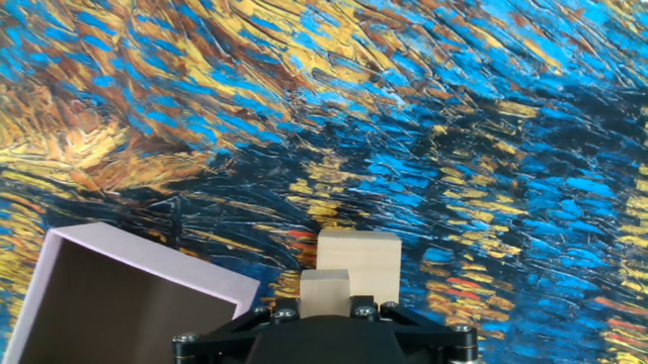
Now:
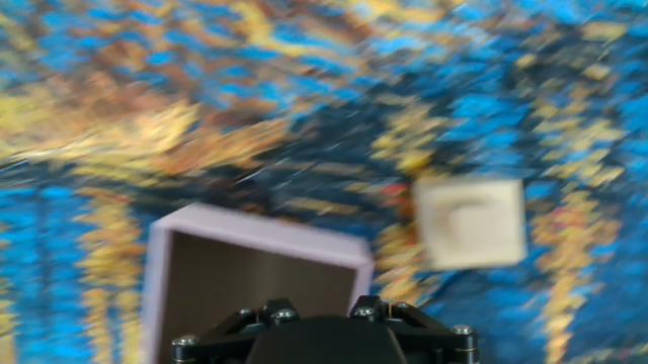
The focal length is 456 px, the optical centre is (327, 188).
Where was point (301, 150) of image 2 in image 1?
[217, 184]
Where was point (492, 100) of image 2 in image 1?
[403, 162]
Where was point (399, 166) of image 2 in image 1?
[308, 212]
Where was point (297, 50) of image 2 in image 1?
[230, 90]
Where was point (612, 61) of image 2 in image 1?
[523, 139]
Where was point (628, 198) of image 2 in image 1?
[525, 277]
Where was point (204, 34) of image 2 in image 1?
[144, 64]
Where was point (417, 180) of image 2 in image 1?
[323, 229]
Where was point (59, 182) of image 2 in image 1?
out of view
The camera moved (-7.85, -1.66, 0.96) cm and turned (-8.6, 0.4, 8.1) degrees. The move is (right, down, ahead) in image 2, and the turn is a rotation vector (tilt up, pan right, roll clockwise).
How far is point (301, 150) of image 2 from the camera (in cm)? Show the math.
Match in image 1: (217, 184)
Lens distortion: small
Without the rotation = (217, 184) rotated by (8.6, -0.4, -8.1) degrees = (208, 131)
Disparity in x = 208 - 301 = -93 px
Pixels from centre = 208 - 327 = -119 px
Depth = (focal length × move right - pixels from centre × move ahead) / disparity = (456 × (-7.85) - (-119) × 0.96) / (-93) = (-3579.6 - (-114.24)) / (-93) = -3465.36 / (-93) = 37.3 cm
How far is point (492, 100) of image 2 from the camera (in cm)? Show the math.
Match in image 1: (403, 162)
Lens distortion: small
Without the rotation = (403, 162) rotated by (8.6, -0.4, -8.1) degrees = (392, 82)
Disparity in x = 392 - 492 = -100 px
Pixels from centre = 392 - 327 = 65 px
Depth = (focal length × move right - pixels from centre × move ahead) / disparity = (456 × (-7.85) - 65 × 0.96) / (-100) = (-3579.6 - 62.4) / (-100) = -3642 / (-100) = 36.4 cm
